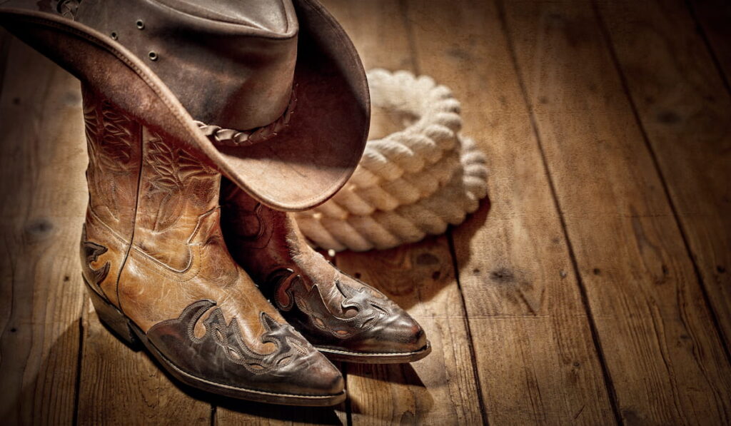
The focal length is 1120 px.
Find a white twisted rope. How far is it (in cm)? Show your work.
Location: (403, 173)
Opposite edges: (343, 249), (457, 101)
Apparent size = √((457 − 343)² + (249 − 101)²) = 187 px
True size ≈ 20.9 cm
Depth = focal length × true size / apparent size = 1120 × 20.9 / 187 = 125.2 cm
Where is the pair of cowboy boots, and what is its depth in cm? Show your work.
Location: (220, 275)
Opposite edges: (86, 173), (411, 360)
Apparent size = √((411 − 86)² + (360 − 173)²) = 375 px
True size ≈ 35.8 cm
Depth = focal length × true size / apparent size = 1120 × 35.8 / 375 = 106.9 cm
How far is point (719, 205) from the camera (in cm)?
134.5
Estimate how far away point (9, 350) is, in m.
1.118
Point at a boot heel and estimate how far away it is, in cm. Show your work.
Location: (114, 320)
Opposite edges: (84, 280), (139, 349)
Apparent size = √((139 − 84)² + (349 − 280)²) = 88 px
True size ≈ 8.8 cm
Depth = focal length × true size / apparent size = 1120 × 8.8 / 88 = 112.0 cm
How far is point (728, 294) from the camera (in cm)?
123.4
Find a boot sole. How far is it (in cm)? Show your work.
Location: (185, 377)
Opposite edges: (86, 287), (336, 404)
Apparent size = √((336 − 86)² + (404 − 287)²) = 276 px
True size ≈ 26.8 cm
Depth = focal length × true size / apparent size = 1120 × 26.8 / 276 = 108.8 cm
